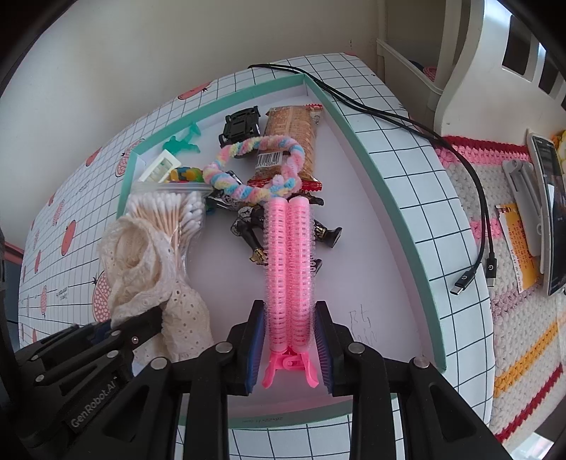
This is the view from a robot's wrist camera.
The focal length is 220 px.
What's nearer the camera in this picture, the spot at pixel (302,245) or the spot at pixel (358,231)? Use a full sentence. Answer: Of the spot at pixel (302,245) and the spot at pixel (358,231), the camera is closer to the spot at pixel (302,245).
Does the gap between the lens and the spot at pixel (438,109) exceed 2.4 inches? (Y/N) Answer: Y
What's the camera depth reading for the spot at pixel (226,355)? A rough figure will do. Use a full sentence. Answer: In camera coordinates, the spot at pixel (226,355) has a depth of 3 inches.
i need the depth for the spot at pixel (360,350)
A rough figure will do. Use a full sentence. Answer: The spot at pixel (360,350) lies at roughly 3 inches from the camera.
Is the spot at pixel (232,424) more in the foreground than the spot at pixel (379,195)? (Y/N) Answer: Y
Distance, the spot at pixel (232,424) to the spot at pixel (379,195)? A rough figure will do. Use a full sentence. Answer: The direct distance between the spot at pixel (232,424) and the spot at pixel (379,195) works out to 7 inches.
